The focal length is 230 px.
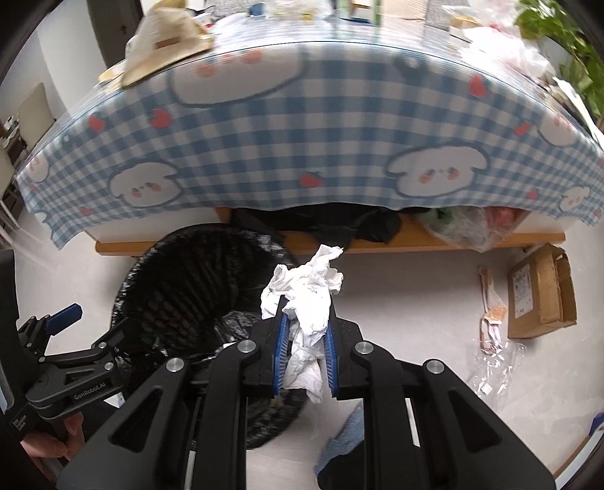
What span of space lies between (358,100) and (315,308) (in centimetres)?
14.9

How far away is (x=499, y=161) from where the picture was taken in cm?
18.0

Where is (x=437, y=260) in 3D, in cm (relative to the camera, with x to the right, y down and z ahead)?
(33.0, 3.7, 52.7)

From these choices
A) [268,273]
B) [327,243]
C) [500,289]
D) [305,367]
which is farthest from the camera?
[500,289]

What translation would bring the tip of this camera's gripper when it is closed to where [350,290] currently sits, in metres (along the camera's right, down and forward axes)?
(0.092, 0.063, 0.374)

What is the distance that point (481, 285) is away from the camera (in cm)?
48.3

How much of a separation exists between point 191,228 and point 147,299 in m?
0.135

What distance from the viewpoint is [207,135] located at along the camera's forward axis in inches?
6.80

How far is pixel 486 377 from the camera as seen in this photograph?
36.9 cm

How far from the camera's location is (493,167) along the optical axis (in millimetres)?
191

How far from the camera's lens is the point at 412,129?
166mm

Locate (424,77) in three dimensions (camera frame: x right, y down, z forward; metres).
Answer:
(0.086, -0.124, 0.122)

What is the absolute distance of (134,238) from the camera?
38.1 cm

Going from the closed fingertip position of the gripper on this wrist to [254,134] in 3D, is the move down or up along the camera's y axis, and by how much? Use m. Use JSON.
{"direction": "up", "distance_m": 0.130}

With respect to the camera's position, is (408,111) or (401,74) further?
(408,111)

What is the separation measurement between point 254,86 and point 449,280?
1.868ft

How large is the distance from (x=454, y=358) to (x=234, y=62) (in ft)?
2.028

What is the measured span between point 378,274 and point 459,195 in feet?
1.010

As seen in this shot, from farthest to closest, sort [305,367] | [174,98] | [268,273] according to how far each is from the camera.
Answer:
1. [268,273]
2. [174,98]
3. [305,367]

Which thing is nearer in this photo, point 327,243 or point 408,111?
point 408,111

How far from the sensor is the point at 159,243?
0.908 feet

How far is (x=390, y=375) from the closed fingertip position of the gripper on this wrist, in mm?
75

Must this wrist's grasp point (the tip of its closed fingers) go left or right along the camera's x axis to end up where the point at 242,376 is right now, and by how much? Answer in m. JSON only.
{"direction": "left", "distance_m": 0.021}

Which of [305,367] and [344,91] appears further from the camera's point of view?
[344,91]

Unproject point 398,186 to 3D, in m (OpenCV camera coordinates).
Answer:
(0.096, -0.063, 0.229)

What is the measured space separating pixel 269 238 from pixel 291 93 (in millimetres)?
164

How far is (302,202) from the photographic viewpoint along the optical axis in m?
0.260
